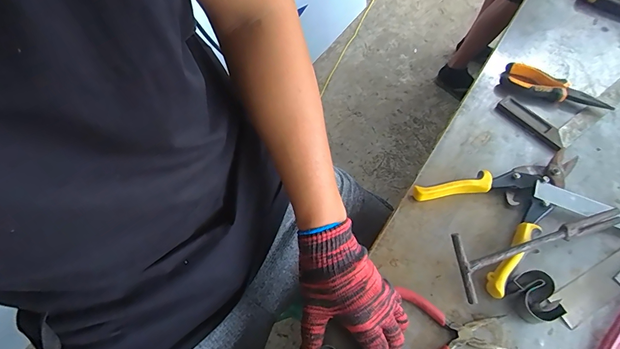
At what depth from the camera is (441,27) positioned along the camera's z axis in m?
1.759

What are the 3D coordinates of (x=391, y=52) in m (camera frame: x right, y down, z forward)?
(0.398, -0.604, 1.681)

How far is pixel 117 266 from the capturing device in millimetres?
290

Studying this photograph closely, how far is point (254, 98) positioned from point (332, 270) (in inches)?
7.51

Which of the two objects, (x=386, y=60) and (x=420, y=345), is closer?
(x=420, y=345)

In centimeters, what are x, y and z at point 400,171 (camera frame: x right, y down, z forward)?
(35.9, -1.4, 136.0)

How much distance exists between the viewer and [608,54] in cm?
60.1

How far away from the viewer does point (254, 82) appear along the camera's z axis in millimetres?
336

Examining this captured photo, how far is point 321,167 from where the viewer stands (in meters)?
0.361

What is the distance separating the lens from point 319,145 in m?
0.358

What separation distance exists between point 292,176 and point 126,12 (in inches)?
8.22

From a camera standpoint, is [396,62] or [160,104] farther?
[396,62]

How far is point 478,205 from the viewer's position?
468 millimetres

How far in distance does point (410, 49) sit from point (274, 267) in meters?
1.569

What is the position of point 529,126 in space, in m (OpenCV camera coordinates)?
(0.338, -0.075, 0.527)

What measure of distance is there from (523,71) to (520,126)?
102 millimetres

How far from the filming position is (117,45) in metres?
0.192

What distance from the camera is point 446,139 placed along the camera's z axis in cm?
52.6

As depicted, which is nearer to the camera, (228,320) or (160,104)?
(160,104)

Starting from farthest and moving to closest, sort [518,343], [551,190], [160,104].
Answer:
[551,190], [518,343], [160,104]

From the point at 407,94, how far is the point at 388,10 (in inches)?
23.47

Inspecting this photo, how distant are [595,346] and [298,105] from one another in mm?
422

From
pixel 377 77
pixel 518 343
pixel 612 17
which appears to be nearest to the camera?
pixel 518 343
